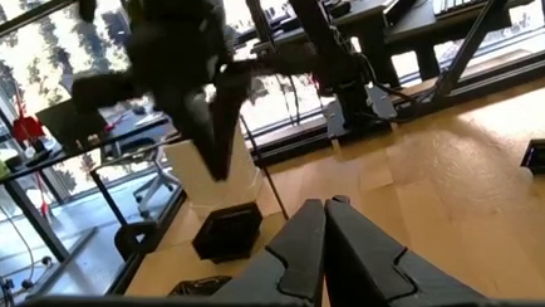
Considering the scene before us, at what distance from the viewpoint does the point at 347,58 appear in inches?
25.89

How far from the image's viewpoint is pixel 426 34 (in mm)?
978

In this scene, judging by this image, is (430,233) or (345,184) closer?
(430,233)

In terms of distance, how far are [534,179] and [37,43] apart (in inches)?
149.86

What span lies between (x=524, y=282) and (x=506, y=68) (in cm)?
47.7

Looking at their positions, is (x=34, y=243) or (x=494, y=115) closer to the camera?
(x=494, y=115)

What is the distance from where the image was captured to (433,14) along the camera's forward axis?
1012 mm

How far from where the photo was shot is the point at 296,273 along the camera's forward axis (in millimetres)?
64

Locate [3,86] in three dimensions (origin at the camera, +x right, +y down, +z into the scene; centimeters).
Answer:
(-230.4, -57.7, 352.4)

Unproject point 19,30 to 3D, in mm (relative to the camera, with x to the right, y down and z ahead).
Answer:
(-2067, -1003, 3349)

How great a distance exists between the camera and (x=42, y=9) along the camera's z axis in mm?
3277

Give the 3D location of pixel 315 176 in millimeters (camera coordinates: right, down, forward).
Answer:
(70, 37, 657)

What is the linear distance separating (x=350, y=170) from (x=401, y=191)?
0.379 feet

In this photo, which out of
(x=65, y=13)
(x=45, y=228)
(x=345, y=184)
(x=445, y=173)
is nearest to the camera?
(x=445, y=173)

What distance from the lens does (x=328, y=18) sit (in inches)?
24.35

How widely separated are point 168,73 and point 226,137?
0.070 metres

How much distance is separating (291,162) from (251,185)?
11.3cm

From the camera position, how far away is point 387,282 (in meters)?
0.061

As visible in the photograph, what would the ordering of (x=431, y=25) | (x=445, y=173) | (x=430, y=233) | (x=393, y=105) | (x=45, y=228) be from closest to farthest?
1. (x=430, y=233)
2. (x=445, y=173)
3. (x=393, y=105)
4. (x=431, y=25)
5. (x=45, y=228)

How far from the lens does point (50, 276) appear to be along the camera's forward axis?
267.5 centimetres

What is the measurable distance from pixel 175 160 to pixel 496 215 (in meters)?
0.441

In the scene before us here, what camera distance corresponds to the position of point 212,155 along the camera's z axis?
340 mm
